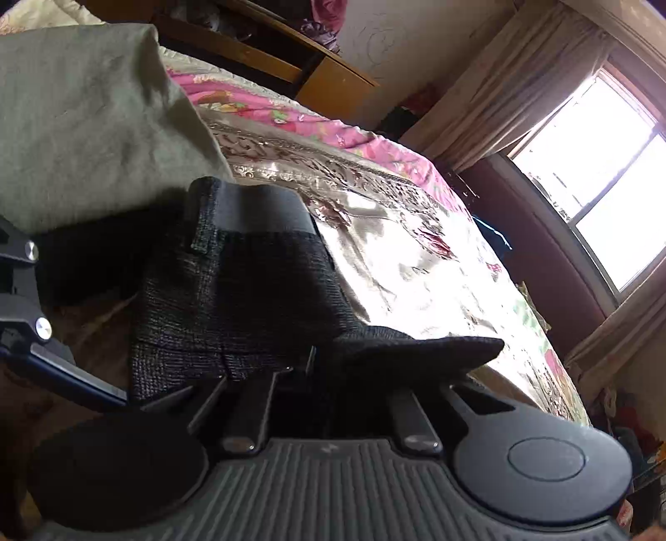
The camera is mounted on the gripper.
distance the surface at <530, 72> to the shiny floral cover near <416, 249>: 228 centimetres
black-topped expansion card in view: N
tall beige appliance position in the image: no tall beige appliance in view
